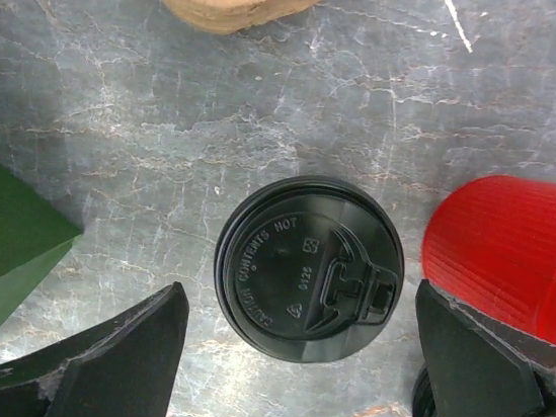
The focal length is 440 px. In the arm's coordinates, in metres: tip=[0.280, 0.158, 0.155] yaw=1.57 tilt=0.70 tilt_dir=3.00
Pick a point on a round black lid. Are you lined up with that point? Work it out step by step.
Round black lid: at (309, 252)
Spot straight below the gripper: (290, 263)
Error right in the image ≈ 0.008 m
Error up in the image ≈ 0.005 m
Image right, in the arm's axes = (cos(yaw), sin(yaw)) = (cos(1.57), sin(1.57)) = (0.001, 1.000)
Image up, in the arm's axes = (-sin(yaw), cos(yaw)) = (-1.000, 0.001)
Move = error right · image right + error up · image up = 0.008 · (0.001, 1.000) + 0.005 · (-1.000, 0.001) = (-0.005, 0.008) m
New position = tip + move = (0.280, 0.158) + (-0.005, 0.008) = (0.275, 0.166) m
Length of the move = √((-0.005)² + 0.008²) = 0.009 m
Lined up (within 0.02 m)? 0.009 < 0.02, so yes
